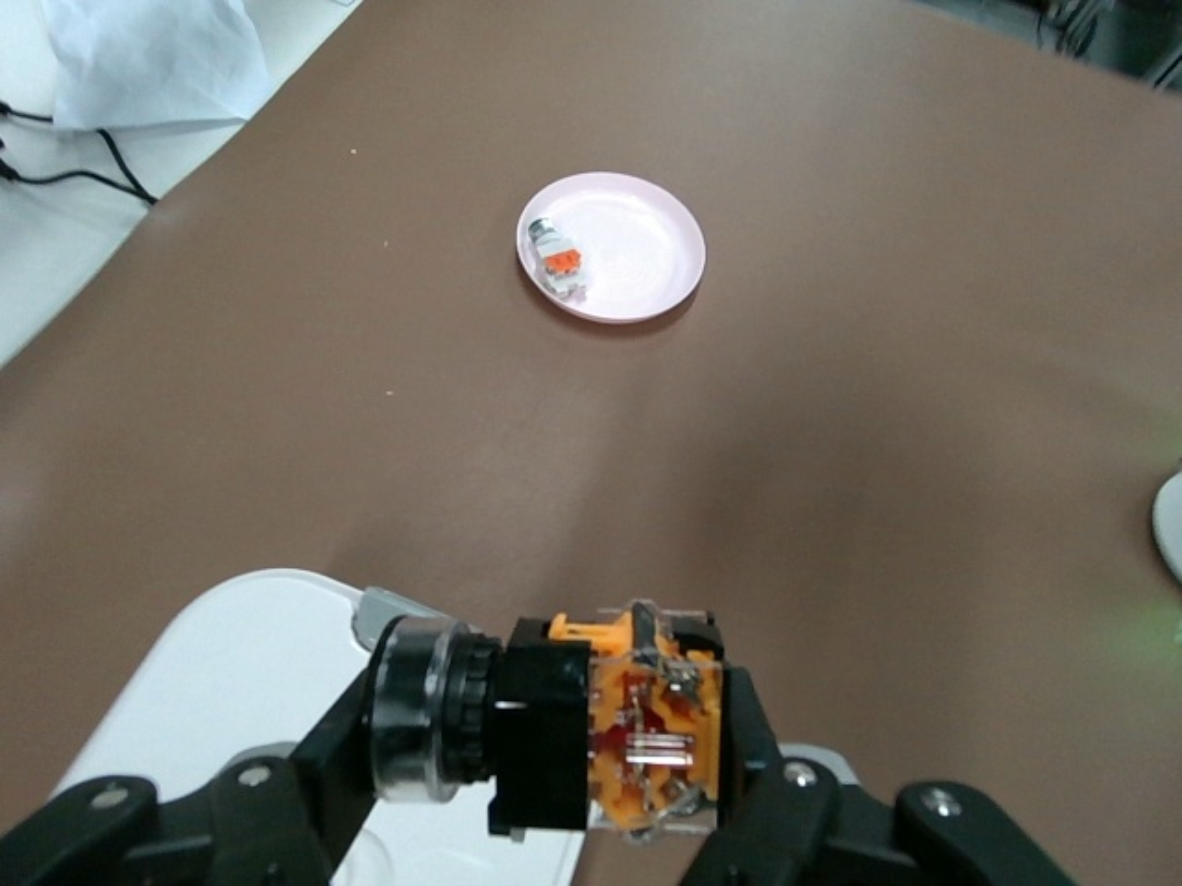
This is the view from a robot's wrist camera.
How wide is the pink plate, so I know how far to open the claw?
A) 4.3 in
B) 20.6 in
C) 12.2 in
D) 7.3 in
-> D
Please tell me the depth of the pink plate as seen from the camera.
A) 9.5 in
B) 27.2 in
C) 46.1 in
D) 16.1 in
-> B
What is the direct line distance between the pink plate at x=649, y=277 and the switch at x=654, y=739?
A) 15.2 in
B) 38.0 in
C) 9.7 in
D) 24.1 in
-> D
